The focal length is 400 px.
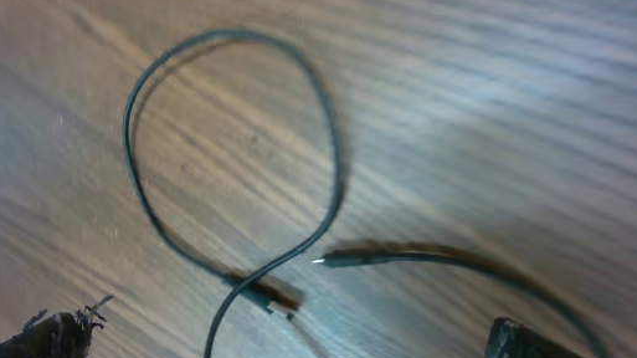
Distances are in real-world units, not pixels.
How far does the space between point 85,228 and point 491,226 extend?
280 millimetres

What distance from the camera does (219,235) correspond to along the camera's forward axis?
0.253m

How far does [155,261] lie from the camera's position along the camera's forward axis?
0.898 feet

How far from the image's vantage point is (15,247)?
33.0 cm

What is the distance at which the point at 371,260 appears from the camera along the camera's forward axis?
219 millimetres

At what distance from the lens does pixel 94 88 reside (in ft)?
0.926

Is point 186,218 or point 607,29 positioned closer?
point 607,29

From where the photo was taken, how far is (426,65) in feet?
0.665

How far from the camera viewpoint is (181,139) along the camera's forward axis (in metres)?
0.258

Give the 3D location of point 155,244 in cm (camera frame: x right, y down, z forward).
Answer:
(-11.3, 4.5, 27.3)

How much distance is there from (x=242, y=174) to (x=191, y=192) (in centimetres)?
4.1

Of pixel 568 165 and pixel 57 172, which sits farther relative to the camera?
pixel 57 172

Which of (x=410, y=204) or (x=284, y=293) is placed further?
(x=284, y=293)

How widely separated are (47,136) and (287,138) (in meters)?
0.209

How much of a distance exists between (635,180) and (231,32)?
0.213 metres

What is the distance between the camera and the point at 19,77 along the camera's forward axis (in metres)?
0.311

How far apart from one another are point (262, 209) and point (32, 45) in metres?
0.236

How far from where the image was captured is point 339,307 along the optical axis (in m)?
0.228

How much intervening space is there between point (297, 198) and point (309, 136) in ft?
0.119

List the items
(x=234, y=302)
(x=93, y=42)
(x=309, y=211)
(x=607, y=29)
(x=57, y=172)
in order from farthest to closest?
1. (x=57, y=172)
2. (x=93, y=42)
3. (x=234, y=302)
4. (x=309, y=211)
5. (x=607, y=29)

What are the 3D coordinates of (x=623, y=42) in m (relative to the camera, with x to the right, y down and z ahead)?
(0.126, -0.056, 0.175)

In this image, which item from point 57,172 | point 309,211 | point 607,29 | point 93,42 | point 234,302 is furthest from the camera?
point 57,172

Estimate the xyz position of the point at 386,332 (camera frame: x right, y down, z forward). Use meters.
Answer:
(0.037, 0.083, 0.219)
